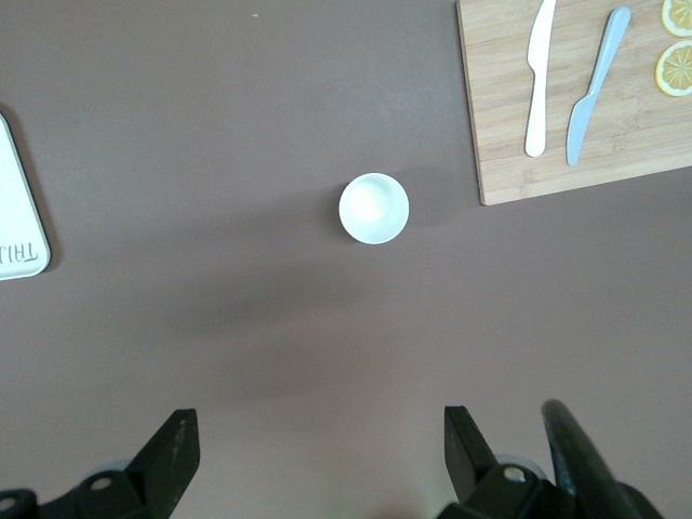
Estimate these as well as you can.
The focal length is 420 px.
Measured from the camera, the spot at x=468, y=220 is 54.0 centimeters away.
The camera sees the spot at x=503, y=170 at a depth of 50.9 centimeters.
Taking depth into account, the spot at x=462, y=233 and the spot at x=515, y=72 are 19.7 centimeters apart.
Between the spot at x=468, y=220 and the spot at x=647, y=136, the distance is 22.9 centimeters.
